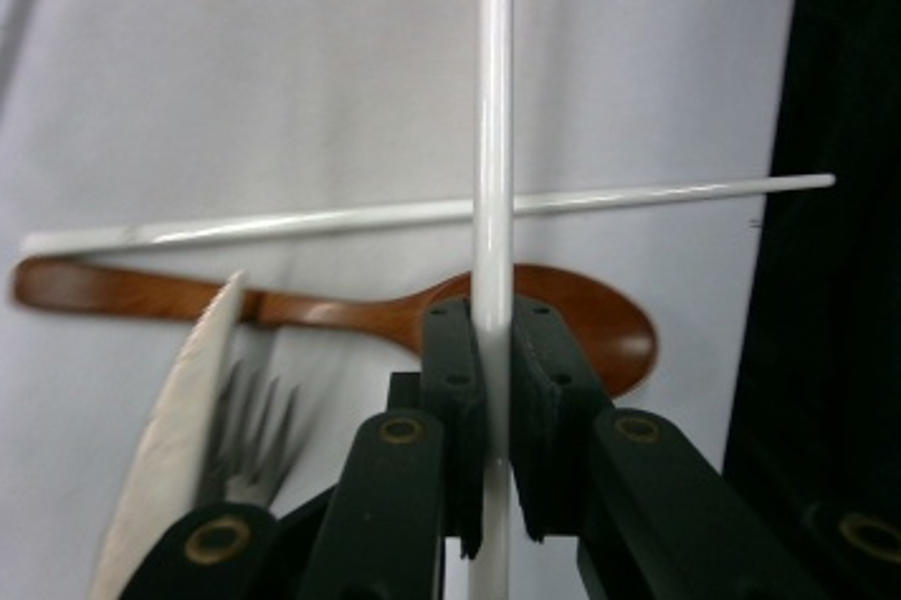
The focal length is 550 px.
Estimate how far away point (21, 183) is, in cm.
16.7
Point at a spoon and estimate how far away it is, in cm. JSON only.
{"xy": [62, 284], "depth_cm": 15.9}
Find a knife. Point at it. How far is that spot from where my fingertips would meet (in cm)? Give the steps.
Where the fingertips would meet: at (486, 341), depth ≈ 11.4 cm
Knife: at (165, 472), depth ≈ 14.1 cm
Ahead = object depth − fingertip depth = 14.1 − 11.4 = 2.7 cm
Right of the fingertips ≈ -8.1 cm
Down from the fingertips ≈ 3.6 cm
Straight-line distance = √(ahead² + right² + down²) = √(2.7² + (-8.1)² + 3.6²) = 9.3 cm
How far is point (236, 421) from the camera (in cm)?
15.5
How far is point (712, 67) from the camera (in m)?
0.179
